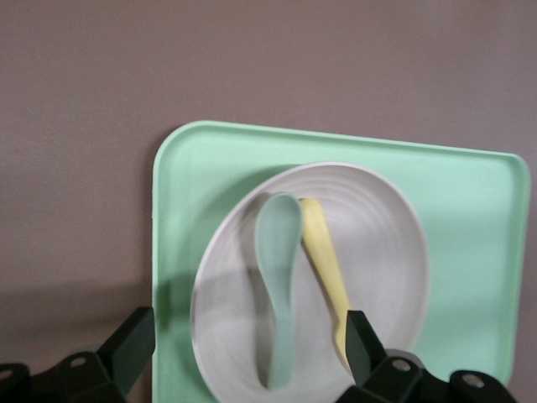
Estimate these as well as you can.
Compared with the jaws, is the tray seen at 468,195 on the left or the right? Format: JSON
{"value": "right"}
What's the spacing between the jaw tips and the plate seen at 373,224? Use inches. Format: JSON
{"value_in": 5.5}
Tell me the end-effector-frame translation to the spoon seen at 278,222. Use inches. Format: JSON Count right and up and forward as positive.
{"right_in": 0.6, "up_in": 1.8, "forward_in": 2.1}
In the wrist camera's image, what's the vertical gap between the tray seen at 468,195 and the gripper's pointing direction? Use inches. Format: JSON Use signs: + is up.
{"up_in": 2.3}
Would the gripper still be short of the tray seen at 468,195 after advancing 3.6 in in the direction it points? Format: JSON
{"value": true}
